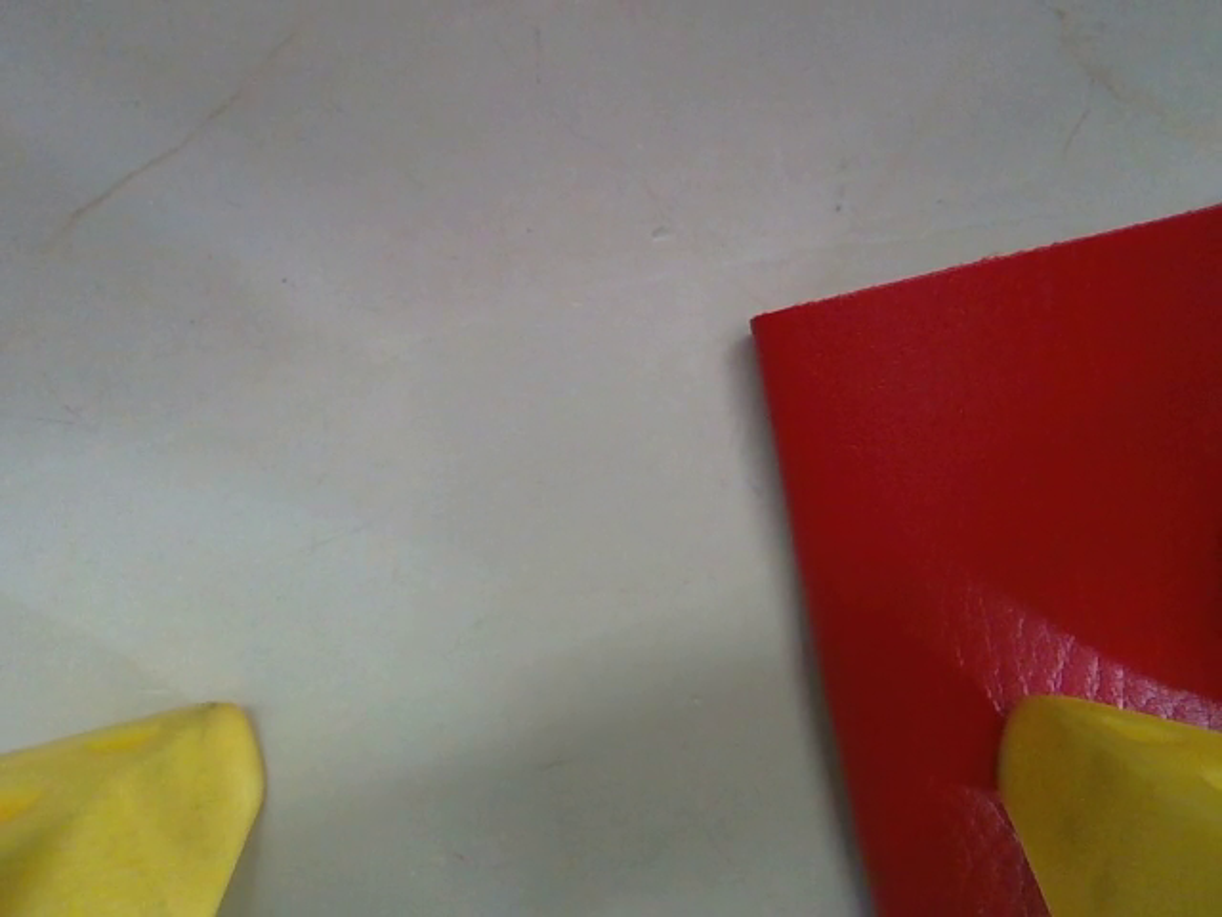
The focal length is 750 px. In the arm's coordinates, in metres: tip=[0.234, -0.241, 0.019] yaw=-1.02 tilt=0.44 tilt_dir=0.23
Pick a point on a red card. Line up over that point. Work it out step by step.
Red card: at (999, 428)
Going straight down, the gripper lands at: (619, 722)
Offset right in the picture ≈ 0.048 m
Offset up in the picture ≈ 0.038 m
Picture right, in the arm's axes = (cos(yaw), sin(yaw)) = (cos(-1.02), sin(-1.02)) = (0.523, -0.852)
Picture up, in the arm's axes = (-sin(yaw), cos(yaw)) = (0.852, 0.523)
Move = offset right × picture right + offset up × picture up = 0.048 × (0.523, -0.852) + 0.038 × (0.852, 0.523) = (0.057, -0.021) m
Goal = tip + move = (0.234, -0.241) + (0.057, -0.021) = (0.291, -0.262) m
Length of the move = √(0.057² + (-0.021)²) = 0.061 m
Lined up to begin with (within 0.02 m)? 0.061 ≥ 0.02, so no
